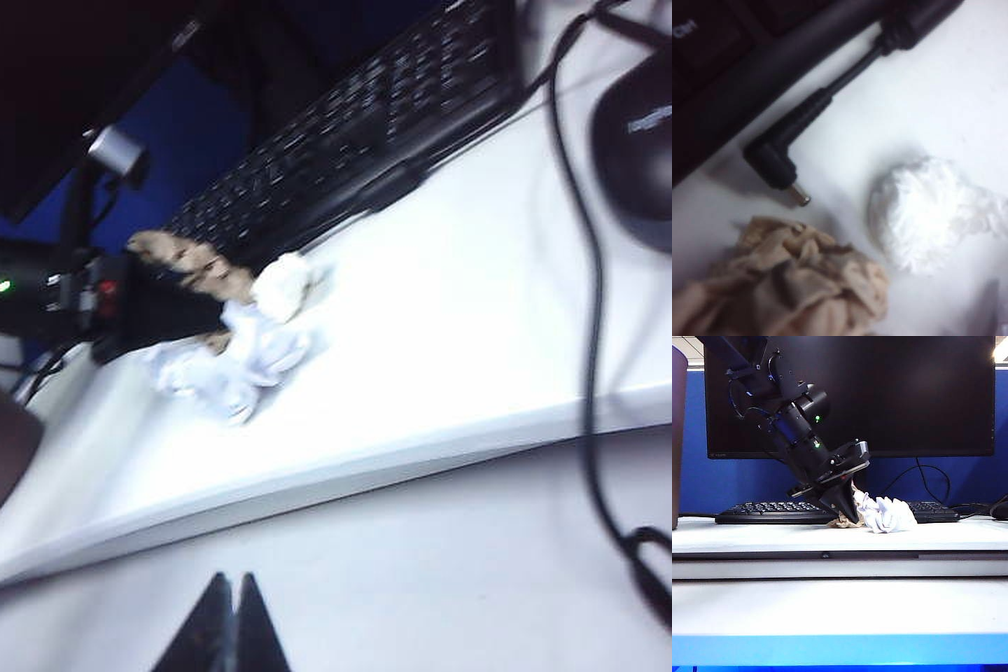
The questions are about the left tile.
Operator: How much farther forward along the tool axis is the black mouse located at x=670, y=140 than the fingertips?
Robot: about 12.6 centimeters
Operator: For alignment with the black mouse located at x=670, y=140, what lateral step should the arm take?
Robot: right: 11.5 centimeters
